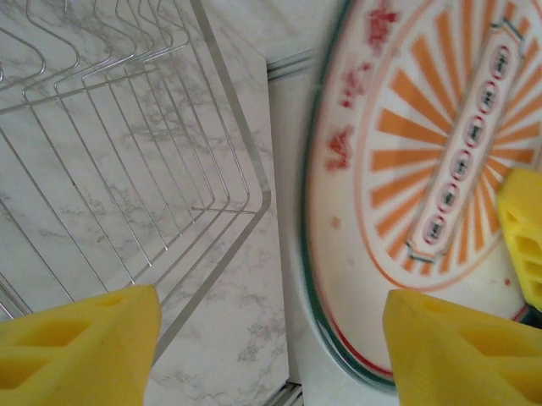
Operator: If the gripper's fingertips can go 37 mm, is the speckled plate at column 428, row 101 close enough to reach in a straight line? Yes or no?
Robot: No
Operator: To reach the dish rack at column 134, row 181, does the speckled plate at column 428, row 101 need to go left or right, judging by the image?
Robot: Left
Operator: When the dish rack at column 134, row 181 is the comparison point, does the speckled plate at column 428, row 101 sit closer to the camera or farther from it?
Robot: Closer
